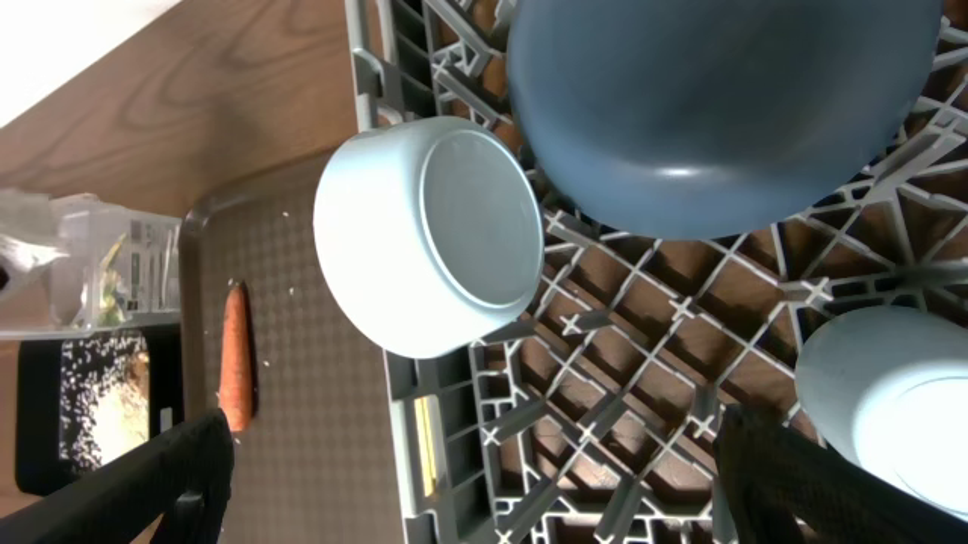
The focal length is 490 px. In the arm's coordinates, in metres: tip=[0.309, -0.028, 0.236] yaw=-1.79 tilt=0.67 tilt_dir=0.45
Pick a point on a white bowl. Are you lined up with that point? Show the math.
White bowl: at (425, 216)
Going straight down, the gripper lands at: (643, 354)
Offset right in the picture ≈ -0.057 m
Offset up in the picture ≈ 0.061 m
Picture right, in the arm's axes = (cos(yaw), sin(yaw)) = (cos(-1.79), sin(-1.79)) = (-0.217, -0.976)
Picture up, in the arm's axes = (-sin(yaw), cos(yaw)) = (0.976, -0.217)
Move = offset right × picture right + offset up × picture up = -0.057 × (-0.217, -0.976) + 0.061 × (0.976, -0.217) = (0.072, 0.042) m
Goal = tip + move = (0.309, -0.028) + (0.072, 0.042) = (0.381, 0.014) m
Length of the move = √(0.072² + 0.042²) = 0.083 m
Lined up (within 0.02 m)? 0.083 ≥ 0.02, so no
